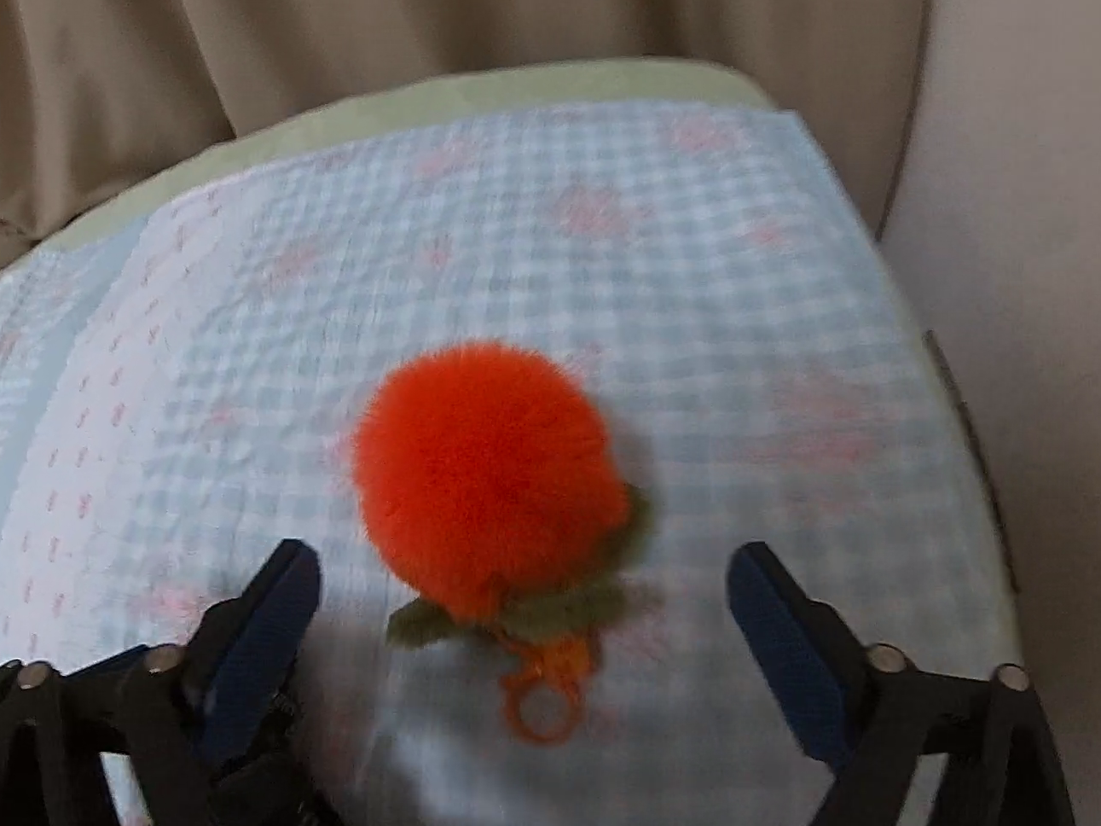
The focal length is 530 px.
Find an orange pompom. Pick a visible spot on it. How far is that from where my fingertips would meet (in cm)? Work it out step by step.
Where the fingertips would meet: pixel (522, 539), depth ≈ 12.9 cm
Orange pompom: pixel (488, 484), depth ≈ 13.1 cm
Forward = object depth - fingertip depth = 13.1 - 12.9 = 0.2 cm
Right of the fingertips ≈ -0.9 cm
Down from the fingertips ≈ -1.4 cm
Total distance = √(forward² + right² + down²) = √(0.2² + (-0.9)² + (-1.4)²) = 1.7 cm
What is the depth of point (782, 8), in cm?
35.9
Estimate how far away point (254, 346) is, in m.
0.250
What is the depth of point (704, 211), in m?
0.246
